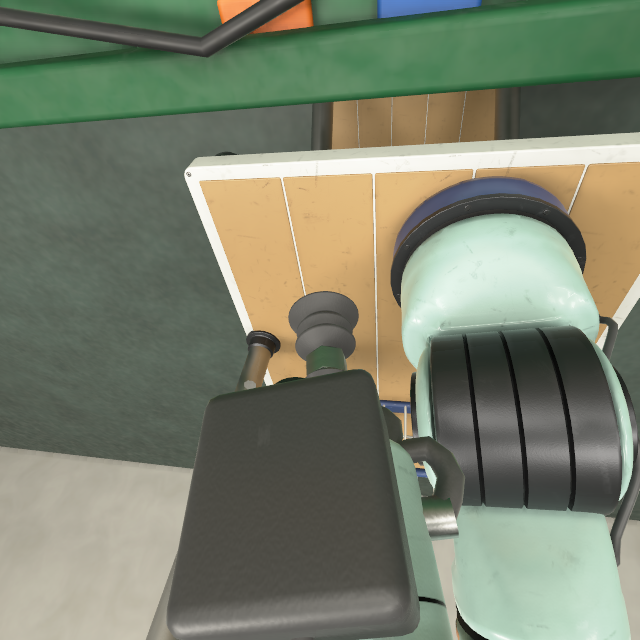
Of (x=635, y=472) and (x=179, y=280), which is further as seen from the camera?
(x=179, y=280)

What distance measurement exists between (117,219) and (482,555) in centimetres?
185.8

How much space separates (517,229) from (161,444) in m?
3.866

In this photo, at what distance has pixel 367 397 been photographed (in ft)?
0.204

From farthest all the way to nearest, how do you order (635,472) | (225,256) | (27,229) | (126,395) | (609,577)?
(126,395) > (27,229) > (225,256) > (635,472) > (609,577)

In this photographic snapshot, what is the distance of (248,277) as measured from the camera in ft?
1.551

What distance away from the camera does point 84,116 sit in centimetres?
42.9

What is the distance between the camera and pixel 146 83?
393 mm

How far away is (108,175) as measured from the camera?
1529mm

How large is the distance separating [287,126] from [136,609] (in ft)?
12.578

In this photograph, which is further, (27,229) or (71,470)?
(71,470)

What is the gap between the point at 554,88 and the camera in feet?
3.572

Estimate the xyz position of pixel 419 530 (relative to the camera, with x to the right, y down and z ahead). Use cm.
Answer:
(2.0, 4.2, 7.6)

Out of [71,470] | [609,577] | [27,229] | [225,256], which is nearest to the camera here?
[609,577]

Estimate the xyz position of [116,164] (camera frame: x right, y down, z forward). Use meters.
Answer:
(-0.792, -0.606, 1.487)

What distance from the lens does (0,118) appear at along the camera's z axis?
1.464 feet

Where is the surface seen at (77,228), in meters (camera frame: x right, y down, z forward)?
(-1.119, -0.422, 1.762)

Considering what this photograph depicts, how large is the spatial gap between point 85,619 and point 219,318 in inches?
119.28

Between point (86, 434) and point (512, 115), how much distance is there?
4212 mm

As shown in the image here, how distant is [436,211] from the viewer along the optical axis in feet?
1.085

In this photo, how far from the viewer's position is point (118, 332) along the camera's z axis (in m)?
2.331

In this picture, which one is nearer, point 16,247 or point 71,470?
point 16,247

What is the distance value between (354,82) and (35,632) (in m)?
4.578
